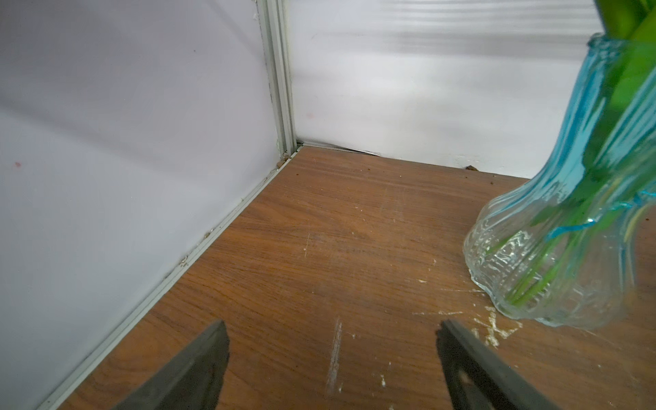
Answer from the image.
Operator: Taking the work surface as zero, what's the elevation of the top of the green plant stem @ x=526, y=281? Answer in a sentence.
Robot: The top of the green plant stem @ x=526, y=281 is 77 mm above the work surface.
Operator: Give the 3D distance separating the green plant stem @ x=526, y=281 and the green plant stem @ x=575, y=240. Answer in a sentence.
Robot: The green plant stem @ x=575, y=240 lies at a distance from the green plant stem @ x=526, y=281 of about 44 mm.
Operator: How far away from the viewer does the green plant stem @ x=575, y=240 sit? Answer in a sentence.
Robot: Measured from the camera, the green plant stem @ x=575, y=240 is 162 mm away.
